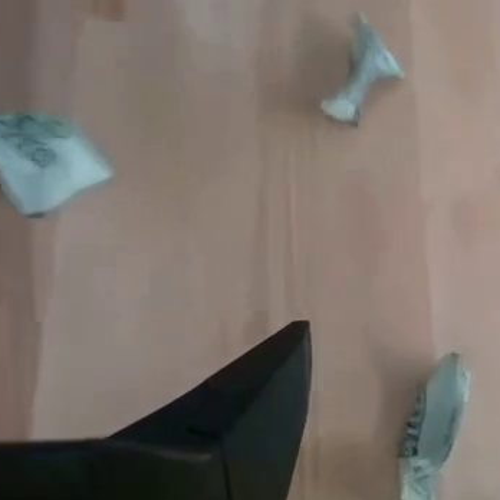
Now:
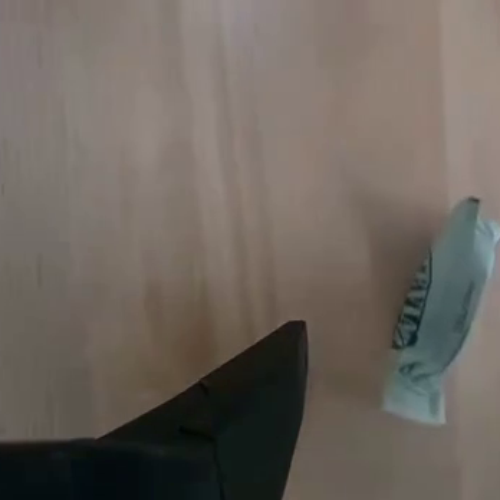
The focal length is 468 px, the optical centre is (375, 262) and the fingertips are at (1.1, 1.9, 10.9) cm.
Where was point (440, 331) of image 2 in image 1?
[433, 445]
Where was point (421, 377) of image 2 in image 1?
[422, 478]
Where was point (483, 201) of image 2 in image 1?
[461, 355]
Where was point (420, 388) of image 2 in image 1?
[420, 488]
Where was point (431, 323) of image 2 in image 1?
[427, 440]
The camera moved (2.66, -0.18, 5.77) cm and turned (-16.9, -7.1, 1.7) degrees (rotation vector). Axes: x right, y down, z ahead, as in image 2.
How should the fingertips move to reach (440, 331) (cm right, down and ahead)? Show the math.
Match in image 1: (433, 445)
Lens distortion: small
Corrected for the turn = (433, 445) rotated by (16.9, 7.1, -1.7) degrees = (491, 298)
Disparity in x = 491 - 440 = 51 px
Pixels from centre = 491 - 375 = 116 px
Depth = (focal length × move right - pixels from centre × move ahead) / disparity = (468 × 2.66 - 116 × 5.77) / 51 = (1244.88 - 669.32) / 51 = 575.56 / 51 = 11.3 cm
Right of the camera = (x - centre x) × depth / focal length = (440 - 375) × 11.3 / 468 = 1.6 cm
Down from the camera = (y - centre y) × depth / focal length = (331 - 262) × 11.3 / 468 = 1.7 cm
Offset = (right, down, depth) - fingertips = (1.6, 1.7, 11.3) - (1.1, 1.9, 10.9) = (0.5, -0.2, 0.4) cm
Between the fingers? yes
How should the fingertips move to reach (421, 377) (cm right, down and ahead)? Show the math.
Match in image 1: (422, 478)
Lens distortion: small
Corrected for the turn = (422, 478) rotated by (16.9, 7.1, -1.7) degrees = (480, 327)
Disparity in x = 480 - 421 = 59 px
Pixels from centre = 480 - 375 = 105 px
Depth = (focal length × move right - pixels from centre × move ahead) / disparity = (468 × 2.66 - 105 × 5.77) / 59 = (1244.88 - 605.85) / 59 = 639.03 / 59 = 10.8 cm
Right of the camera = (x - centre x) × depth / focal length = (421 - 375) × 10.8 / 468 = 1.1 cm
Down from the camera = (y - centre y) × depth / focal length = (377 - 262) × 10.8 / 468 = 2.7 cm
Offset = (right, down, depth) - fingertips = (1.1, 2.7, 10.8) - (1.1, 1.9, 10.9) = (0.0, 0.8, -0.1) cm
Between the fingers? yes
